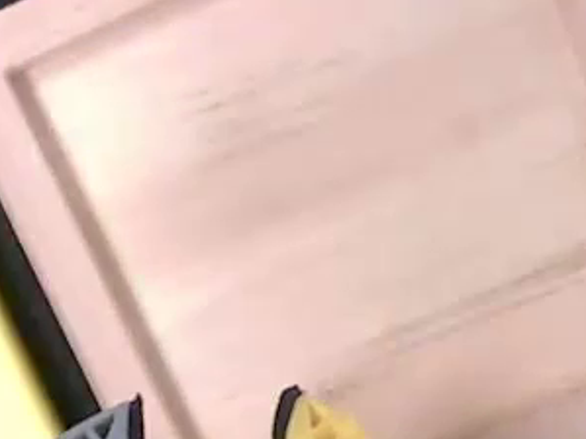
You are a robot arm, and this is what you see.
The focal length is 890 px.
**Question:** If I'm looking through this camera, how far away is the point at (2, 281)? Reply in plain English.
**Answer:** 16.5 cm or so.

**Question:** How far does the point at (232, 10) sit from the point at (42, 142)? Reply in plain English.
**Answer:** Close to 4.3 cm.

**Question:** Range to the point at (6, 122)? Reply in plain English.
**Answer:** I'd say 16.3 cm.

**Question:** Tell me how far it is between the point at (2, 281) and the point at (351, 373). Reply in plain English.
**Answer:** Roughly 7.0 cm.

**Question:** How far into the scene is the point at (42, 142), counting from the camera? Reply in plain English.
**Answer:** Its depth is about 16.4 cm.

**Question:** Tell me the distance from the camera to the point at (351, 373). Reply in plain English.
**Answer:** 17.4 cm from the camera.

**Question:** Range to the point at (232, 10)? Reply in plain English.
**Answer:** 16.9 cm.

